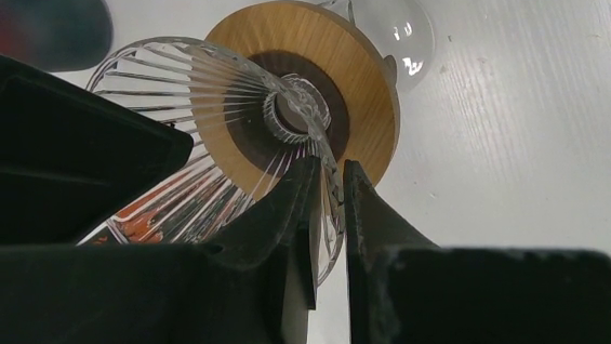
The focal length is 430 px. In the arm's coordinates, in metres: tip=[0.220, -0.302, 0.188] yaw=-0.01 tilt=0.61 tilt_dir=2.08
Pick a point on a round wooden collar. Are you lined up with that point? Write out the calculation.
Round wooden collar: pixel (304, 29)
Where the gripper would land if lowered vertically: (363, 133)
Gap right in the image: about -0.024 m
Gap up in the image: about 0.041 m
Image right, in the arm's axes = (cos(yaw), sin(yaw)) = (cos(-0.01), sin(-0.01)) = (1.000, -0.010)
Image up, in the arm's axes = (-sin(yaw), cos(yaw)) = (0.010, 1.000)
Move = gap right * image right + gap up * image up = -0.024 * (1.000, -0.010) + 0.041 * (0.010, 1.000) = (-0.024, 0.041) m
Goal = tip + move = (0.220, -0.302) + (-0.024, 0.041) = (0.196, -0.261) m
Length of the move = sqrt((-0.024)^2 + 0.041^2) = 0.048 m
Lined up (within 0.02 m)? 0.048 >= 0.02, so no
